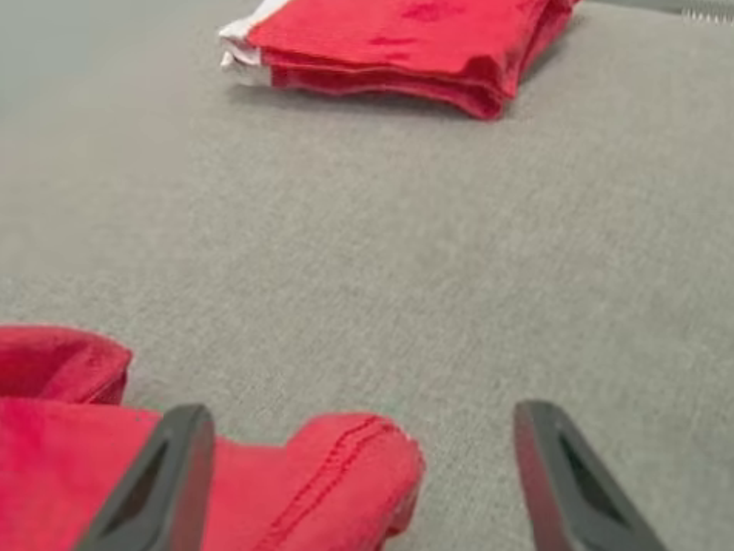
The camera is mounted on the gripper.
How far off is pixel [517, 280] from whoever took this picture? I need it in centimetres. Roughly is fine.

29cm

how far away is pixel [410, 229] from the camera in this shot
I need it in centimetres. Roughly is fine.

31cm

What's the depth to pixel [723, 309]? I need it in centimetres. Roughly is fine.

27cm

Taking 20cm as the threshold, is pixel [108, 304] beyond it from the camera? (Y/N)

Y

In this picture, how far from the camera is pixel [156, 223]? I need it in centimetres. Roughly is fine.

34cm

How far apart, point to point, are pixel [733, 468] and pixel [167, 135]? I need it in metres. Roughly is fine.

0.31m

